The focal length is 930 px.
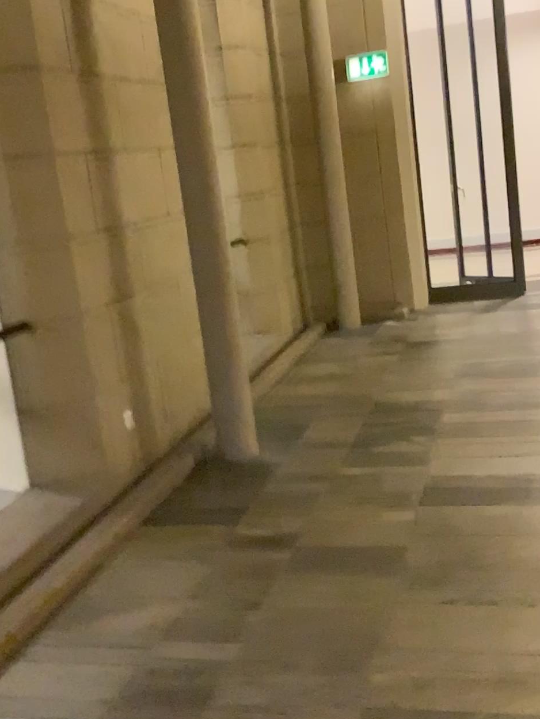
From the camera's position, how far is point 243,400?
5.00m

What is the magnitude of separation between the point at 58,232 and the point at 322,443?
1.77m

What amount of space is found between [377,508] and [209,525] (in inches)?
29.0

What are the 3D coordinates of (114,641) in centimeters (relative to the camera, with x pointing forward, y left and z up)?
(316, 52, -95)

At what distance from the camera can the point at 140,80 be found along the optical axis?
15.9 ft

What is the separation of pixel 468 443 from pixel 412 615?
171cm

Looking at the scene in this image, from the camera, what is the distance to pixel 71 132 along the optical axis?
4.41 m

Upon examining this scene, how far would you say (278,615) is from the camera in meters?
3.21

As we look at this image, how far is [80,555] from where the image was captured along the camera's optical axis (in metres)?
3.79

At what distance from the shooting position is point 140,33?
187 inches

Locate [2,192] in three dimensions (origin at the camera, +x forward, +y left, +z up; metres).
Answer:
(4.20, 1.22, 0.76)

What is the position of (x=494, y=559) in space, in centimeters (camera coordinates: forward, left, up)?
(342, -82, -73)

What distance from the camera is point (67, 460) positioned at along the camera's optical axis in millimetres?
4535

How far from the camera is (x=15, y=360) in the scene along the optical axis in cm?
436

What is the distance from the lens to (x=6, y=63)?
4.11 m
